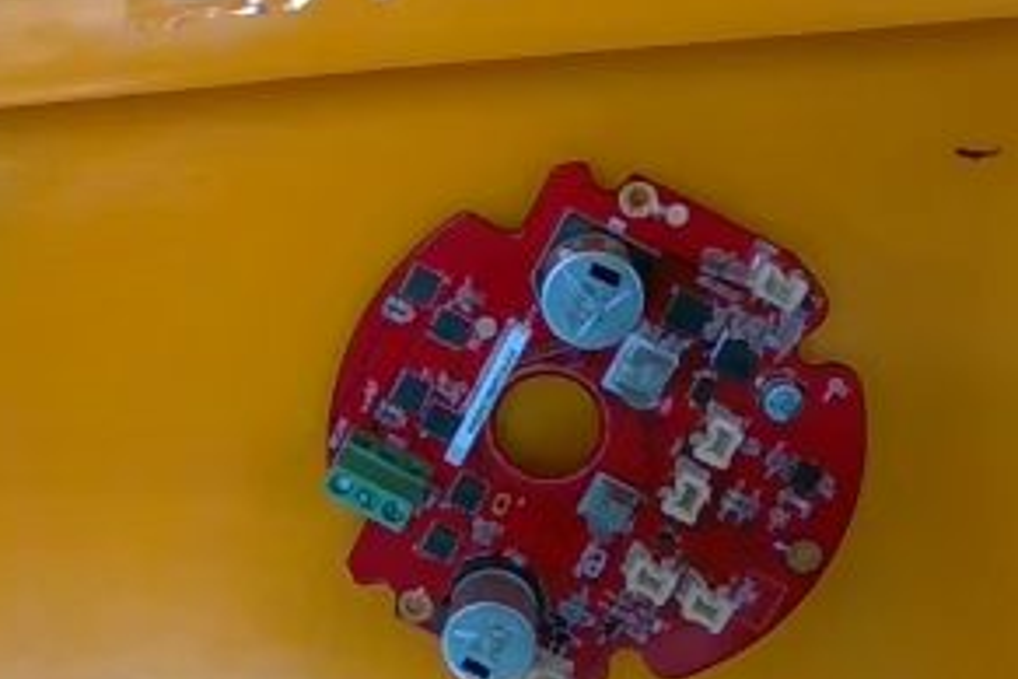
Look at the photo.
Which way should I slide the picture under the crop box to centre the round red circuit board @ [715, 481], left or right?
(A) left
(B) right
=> (A) left
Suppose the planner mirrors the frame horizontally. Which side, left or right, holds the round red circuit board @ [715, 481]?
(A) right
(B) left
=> (B) left
